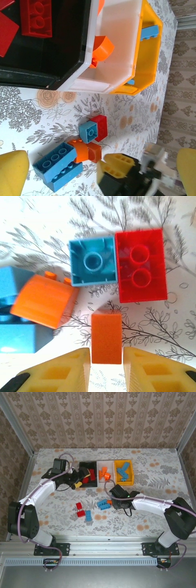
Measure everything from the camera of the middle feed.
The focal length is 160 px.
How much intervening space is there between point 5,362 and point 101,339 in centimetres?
9.7

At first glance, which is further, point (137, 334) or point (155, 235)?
point (137, 334)

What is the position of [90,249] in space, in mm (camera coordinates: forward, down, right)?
(116, -32, -5)

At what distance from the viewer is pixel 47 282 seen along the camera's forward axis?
110 millimetres

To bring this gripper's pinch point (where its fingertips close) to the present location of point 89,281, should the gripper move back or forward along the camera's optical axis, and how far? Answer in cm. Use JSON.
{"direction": "forward", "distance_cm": 2.2}

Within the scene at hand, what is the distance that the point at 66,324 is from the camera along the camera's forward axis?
133 mm

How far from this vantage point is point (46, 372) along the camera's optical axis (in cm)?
6.8

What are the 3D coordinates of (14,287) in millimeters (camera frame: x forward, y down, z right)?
(104, -4, -54)

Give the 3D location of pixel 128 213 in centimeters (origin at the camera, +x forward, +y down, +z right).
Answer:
(12.8, -6.6, 2.5)

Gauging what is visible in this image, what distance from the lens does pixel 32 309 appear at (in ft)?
0.341

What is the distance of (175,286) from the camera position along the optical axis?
0.125 metres

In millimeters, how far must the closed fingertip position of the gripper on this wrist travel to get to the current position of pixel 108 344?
6

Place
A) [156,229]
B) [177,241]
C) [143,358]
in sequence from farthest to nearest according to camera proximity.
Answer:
[177,241] → [156,229] → [143,358]

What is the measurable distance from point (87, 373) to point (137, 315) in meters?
0.063

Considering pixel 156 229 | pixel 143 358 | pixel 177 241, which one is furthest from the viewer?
pixel 177 241

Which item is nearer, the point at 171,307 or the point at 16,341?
the point at 16,341

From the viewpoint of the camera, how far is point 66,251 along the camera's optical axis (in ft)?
0.436

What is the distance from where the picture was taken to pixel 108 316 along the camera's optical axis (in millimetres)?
94

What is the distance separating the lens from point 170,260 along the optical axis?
0.125 metres

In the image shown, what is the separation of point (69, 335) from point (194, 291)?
10.7 centimetres

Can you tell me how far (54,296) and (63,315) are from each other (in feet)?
0.047

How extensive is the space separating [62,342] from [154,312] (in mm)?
79

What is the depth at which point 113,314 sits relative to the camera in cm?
9.5

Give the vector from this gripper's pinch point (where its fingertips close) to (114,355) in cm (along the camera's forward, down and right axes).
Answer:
(0.3, 0.2, 0.5)

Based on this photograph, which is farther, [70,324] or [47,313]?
[70,324]

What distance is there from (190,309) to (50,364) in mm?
110

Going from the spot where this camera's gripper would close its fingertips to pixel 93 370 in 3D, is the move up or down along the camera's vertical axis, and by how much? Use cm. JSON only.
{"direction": "down", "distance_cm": 2.8}
